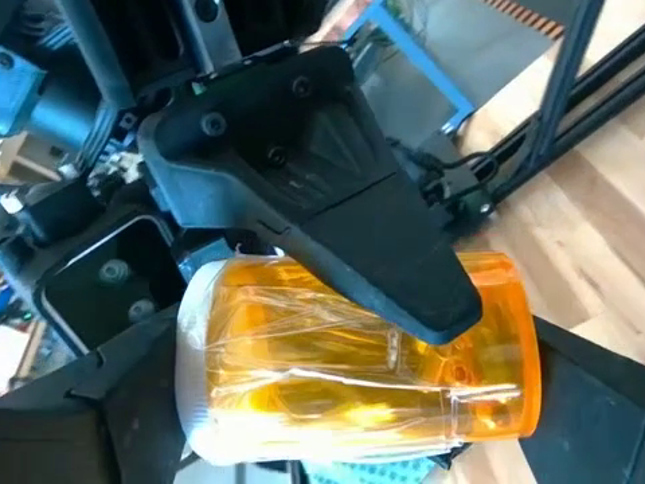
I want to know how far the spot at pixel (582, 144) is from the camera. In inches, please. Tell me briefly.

Somewhere near 21.7 inches.

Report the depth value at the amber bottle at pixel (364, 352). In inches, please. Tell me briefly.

About 3.4 inches.

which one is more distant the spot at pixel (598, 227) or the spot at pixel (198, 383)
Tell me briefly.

The more distant is the spot at pixel (598, 227).

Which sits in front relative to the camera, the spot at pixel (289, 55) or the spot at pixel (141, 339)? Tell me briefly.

It looks like the spot at pixel (141, 339) is nearer.

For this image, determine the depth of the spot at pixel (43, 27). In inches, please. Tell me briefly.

About 5.6 inches.

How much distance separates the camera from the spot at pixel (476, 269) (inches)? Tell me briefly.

3.7 inches.

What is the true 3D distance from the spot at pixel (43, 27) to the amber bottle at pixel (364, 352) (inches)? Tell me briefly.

I'd say 5.9 inches.

